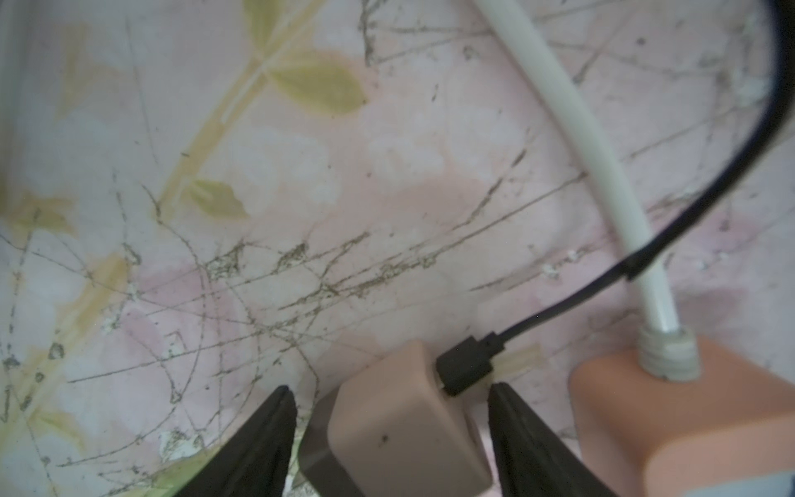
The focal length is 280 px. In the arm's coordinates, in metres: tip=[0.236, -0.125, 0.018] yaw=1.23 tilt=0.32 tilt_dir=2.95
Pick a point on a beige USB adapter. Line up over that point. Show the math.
Beige USB adapter: at (400, 430)
Where the gripper would land: (392, 399)
Error right in the picture ≈ 0.003 m
Error up in the picture ≈ 0.003 m
Picture right, in the arm's axes = (cos(yaw), sin(yaw)) = (cos(1.23), sin(1.23)) = (0.334, 0.942)
Picture up, in the arm's axes = (-sin(yaw), cos(yaw)) = (-0.942, 0.334)
Move = error right × picture right + error up × picture up = 0.003 × (0.334, 0.942) + 0.003 × (-0.942, 0.334) = (-0.002, 0.004) m
New position = tip + move = (0.236, -0.125) + (-0.002, 0.004) = (0.234, -0.121) m
Length of the move = √((-0.002)² + 0.004²) = 0.004 m
Lined up already (within 0.02 m)? 0.004 < 0.02, so yes
